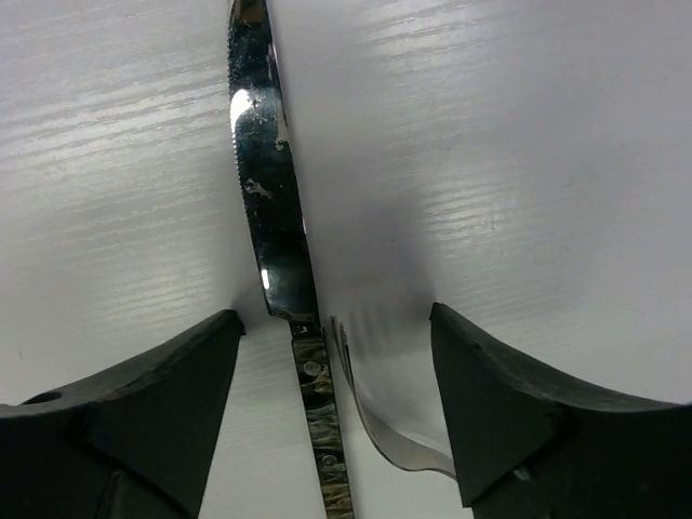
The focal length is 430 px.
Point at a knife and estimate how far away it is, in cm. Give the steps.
Pixel: (265, 207)
Edge pixels: (258, 265), (309, 256)
Apparent span = √((309 − 258)² + (265 − 256)²) = 52 px
Real span ≈ 1.7 cm
Depth = focal length × real span / apparent span = 430 × 1.7 / 52 = 14.1 cm
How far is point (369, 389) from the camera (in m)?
0.17
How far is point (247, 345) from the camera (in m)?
0.16
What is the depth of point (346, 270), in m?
0.15
